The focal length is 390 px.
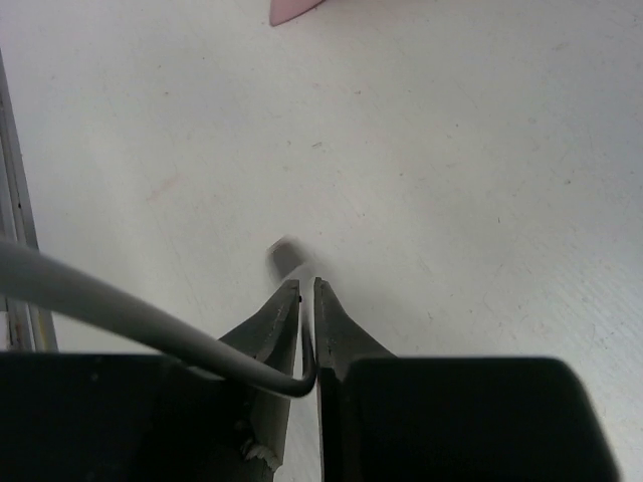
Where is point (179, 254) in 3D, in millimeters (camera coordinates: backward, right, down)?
(-243, -88, 5)

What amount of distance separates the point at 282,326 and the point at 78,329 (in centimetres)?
20.1

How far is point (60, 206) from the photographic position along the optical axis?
291mm

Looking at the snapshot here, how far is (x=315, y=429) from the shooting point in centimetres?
18.4

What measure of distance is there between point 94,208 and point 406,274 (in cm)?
22.4

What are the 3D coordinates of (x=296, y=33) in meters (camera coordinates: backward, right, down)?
(-0.291, -0.019, -0.159)

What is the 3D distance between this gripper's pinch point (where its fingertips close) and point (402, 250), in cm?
7.5

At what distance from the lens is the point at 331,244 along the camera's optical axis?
8.58 inches

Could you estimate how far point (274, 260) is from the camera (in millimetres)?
224

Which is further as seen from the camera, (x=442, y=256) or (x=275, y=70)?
(x=275, y=70)

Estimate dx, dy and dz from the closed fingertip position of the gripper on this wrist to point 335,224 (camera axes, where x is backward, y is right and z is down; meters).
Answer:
(-0.072, 0.014, -0.029)

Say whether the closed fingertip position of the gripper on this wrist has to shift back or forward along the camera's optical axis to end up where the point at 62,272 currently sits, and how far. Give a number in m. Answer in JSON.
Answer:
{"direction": "back", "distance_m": 0.106}

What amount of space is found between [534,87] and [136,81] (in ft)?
0.97

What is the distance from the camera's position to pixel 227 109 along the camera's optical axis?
28.0 centimetres

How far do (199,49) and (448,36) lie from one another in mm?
194

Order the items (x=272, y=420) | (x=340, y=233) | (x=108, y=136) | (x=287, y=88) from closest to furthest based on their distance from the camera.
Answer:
(x=272, y=420) < (x=340, y=233) < (x=287, y=88) < (x=108, y=136)

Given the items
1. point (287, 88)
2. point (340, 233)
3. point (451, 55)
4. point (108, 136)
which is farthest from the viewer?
point (108, 136)

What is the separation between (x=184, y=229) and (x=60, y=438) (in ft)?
0.76

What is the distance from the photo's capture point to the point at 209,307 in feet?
0.73

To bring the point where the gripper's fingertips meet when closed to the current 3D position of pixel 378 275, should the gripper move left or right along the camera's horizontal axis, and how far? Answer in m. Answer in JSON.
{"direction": "right", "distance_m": 0.035}

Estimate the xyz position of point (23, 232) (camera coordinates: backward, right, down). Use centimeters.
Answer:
(-29.3, -22.5, -1.1)

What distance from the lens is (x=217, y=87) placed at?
29.2cm

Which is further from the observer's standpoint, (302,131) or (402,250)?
(302,131)

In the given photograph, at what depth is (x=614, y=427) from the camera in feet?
0.51

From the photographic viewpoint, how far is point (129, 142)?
297mm

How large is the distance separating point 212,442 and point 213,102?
0.28m

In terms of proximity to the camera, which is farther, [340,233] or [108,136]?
[108,136]
